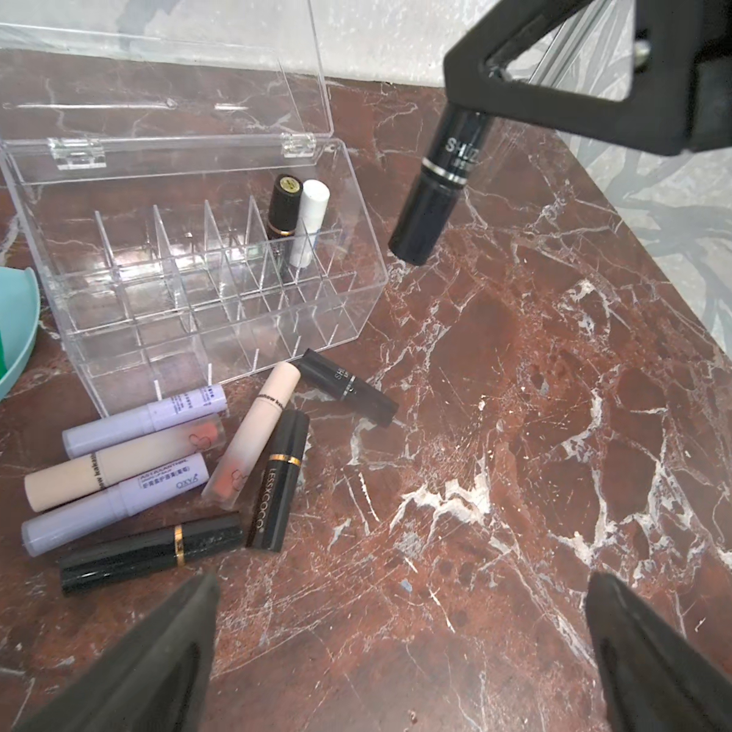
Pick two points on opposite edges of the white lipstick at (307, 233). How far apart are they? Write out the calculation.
True size ~ 6.9 cm
Opposite edges: (301, 269), (318, 180)
Apparent size = sqrt((318 - 301)**2 + (269 - 180)**2) = 91 px
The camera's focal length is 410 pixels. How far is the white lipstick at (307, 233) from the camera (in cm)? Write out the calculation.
Distance = focal length * true size / apparent size = 410 * 6.9 / 91 = 31.1 cm
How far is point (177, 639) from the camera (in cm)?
7.9
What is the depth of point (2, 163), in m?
0.180
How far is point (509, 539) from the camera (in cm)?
30.2
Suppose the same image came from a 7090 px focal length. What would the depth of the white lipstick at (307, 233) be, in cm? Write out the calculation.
Distance = focal length * true size / apparent size = 7090 * 6.9 / 91 = 537.6 cm
